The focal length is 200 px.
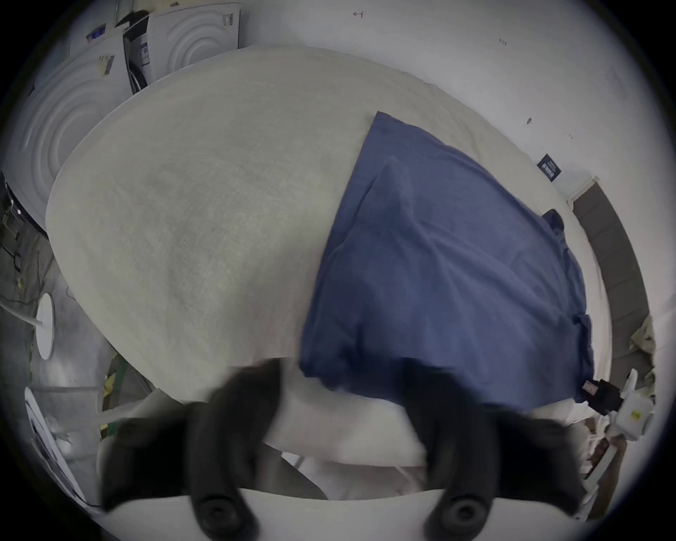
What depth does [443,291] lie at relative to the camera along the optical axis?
0.170 m

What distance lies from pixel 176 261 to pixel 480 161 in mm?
462

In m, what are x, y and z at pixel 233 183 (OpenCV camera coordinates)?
(-0.091, -0.076, 0.148)

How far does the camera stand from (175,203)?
129 mm

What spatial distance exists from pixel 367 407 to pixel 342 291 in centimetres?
8.7

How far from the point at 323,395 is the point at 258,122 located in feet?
0.939

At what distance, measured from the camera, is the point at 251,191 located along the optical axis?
0.149m

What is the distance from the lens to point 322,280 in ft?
0.453

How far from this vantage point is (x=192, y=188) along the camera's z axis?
0.452 ft

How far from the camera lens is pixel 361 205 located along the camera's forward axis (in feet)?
0.553

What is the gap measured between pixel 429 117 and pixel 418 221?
30.4 centimetres

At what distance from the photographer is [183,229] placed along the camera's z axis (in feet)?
0.407

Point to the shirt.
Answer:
(438, 273)

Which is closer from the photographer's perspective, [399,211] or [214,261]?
[214,261]

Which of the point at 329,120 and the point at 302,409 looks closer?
the point at 302,409

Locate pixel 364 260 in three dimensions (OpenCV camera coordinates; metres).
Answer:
(0.020, -0.008, 0.149)

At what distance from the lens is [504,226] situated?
0.731ft

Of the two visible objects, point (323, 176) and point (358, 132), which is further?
point (358, 132)
